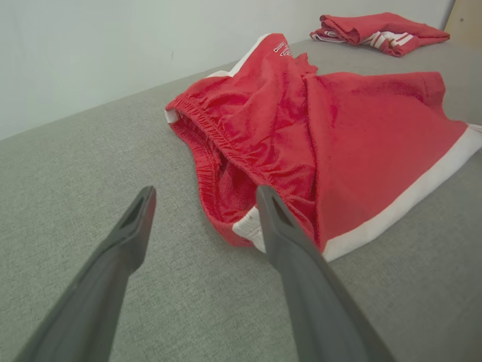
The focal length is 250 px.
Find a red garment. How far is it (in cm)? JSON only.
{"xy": [384, 30], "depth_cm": 42.4}
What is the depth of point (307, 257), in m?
0.075
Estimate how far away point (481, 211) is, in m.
0.201
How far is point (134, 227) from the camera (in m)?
0.084
